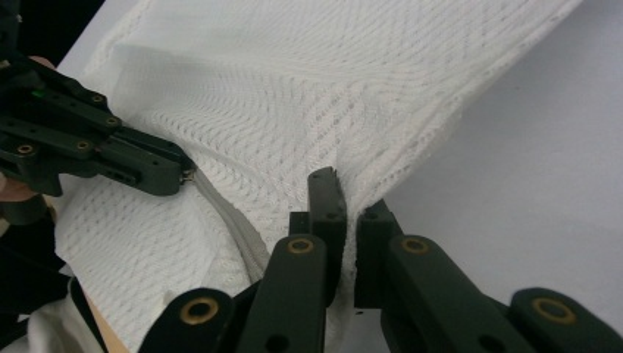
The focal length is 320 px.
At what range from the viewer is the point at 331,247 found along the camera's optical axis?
0.079 metres

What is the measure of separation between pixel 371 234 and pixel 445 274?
0.065ft

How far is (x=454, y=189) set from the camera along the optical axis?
4.67 inches

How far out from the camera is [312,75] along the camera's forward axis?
0.155 m

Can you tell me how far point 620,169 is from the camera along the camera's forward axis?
9.8 cm

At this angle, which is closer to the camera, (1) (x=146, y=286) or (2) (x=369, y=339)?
(2) (x=369, y=339)

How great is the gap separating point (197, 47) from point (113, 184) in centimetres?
12.1

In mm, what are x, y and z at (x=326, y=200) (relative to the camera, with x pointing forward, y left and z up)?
(86, -5, -6)

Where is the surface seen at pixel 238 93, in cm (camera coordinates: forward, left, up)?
(18.5, 4.1, 4.9)

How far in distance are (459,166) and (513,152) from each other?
0.019 meters

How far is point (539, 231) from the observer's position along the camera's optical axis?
102 millimetres

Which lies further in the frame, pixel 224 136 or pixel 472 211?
pixel 224 136

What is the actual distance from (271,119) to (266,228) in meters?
0.059

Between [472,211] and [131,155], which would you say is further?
[131,155]

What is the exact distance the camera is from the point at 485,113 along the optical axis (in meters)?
0.123

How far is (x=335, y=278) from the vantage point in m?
0.082

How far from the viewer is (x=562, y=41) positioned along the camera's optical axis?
11.8cm

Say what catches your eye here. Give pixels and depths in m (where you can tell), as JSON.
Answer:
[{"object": "mesh", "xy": [294, 94]}, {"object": "zipper", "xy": [227, 214], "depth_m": 0.156}]
